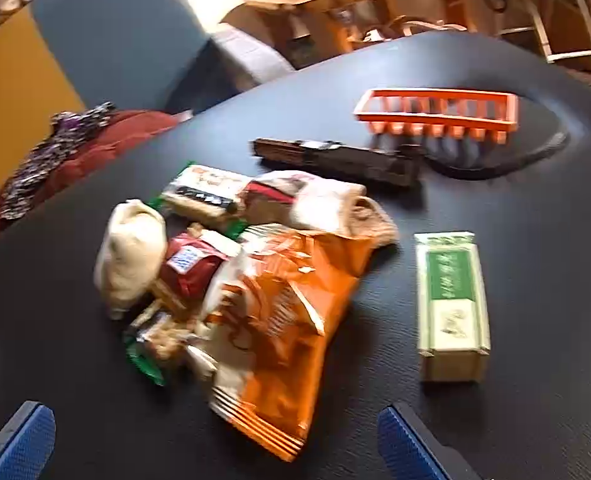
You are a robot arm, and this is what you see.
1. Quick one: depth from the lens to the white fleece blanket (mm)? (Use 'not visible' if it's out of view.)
not visible
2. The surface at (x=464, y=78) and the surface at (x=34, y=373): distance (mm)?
512 millimeters
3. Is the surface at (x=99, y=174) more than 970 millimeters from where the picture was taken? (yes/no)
no
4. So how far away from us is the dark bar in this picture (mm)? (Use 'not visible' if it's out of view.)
293 millimeters
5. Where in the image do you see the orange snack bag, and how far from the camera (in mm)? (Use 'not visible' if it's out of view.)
(x=279, y=315), 170 millimeters
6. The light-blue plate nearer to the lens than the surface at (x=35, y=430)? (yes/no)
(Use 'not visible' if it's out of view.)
not visible
